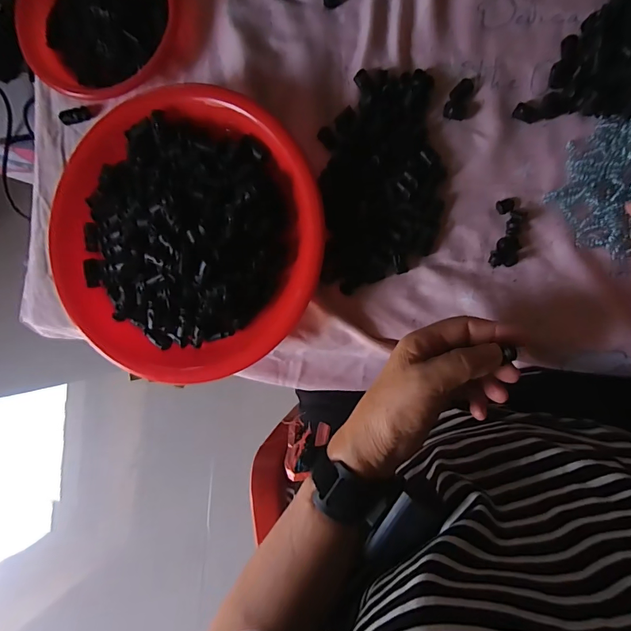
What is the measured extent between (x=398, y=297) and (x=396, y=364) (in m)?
0.094

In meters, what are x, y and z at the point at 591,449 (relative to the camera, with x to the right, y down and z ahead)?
(0.221, 0.107, 0.305)

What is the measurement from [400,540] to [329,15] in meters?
0.454

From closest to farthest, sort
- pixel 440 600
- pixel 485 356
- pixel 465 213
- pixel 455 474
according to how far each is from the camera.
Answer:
pixel 440 600, pixel 485 356, pixel 455 474, pixel 465 213

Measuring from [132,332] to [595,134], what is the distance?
0.453 m

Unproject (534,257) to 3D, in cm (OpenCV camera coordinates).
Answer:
(19.5, -5.1, 33.9)

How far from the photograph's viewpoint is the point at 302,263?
35.0cm

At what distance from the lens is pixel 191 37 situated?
0.395m

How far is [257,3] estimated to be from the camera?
14.90 inches

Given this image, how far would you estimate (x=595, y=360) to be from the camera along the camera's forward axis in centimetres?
34.6

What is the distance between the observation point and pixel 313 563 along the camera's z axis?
0.293 m

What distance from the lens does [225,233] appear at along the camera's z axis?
0.346 metres

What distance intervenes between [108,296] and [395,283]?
274 mm

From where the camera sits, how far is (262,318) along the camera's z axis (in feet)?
1.196

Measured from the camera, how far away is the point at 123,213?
382mm

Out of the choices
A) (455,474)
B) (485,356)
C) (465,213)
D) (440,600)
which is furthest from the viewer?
(465,213)

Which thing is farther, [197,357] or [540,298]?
[197,357]

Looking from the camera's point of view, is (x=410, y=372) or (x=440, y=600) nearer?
(x=440, y=600)

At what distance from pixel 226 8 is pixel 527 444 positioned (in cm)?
48.1

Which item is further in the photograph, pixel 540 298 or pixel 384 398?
pixel 540 298

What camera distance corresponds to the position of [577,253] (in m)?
0.327

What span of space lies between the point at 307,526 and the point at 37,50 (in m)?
0.496

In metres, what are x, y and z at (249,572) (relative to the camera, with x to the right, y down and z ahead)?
(-0.048, 0.191, 0.310)
